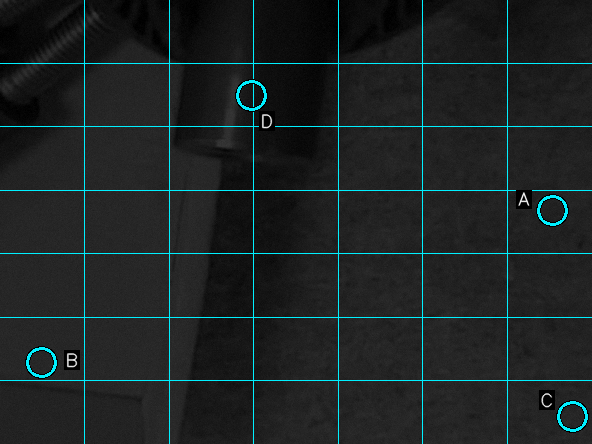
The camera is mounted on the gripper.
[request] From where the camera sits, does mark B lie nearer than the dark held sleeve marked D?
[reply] no
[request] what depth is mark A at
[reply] about 8.9 in
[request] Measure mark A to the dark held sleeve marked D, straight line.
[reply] about 5.4 in
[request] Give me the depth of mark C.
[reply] about 10.8 in
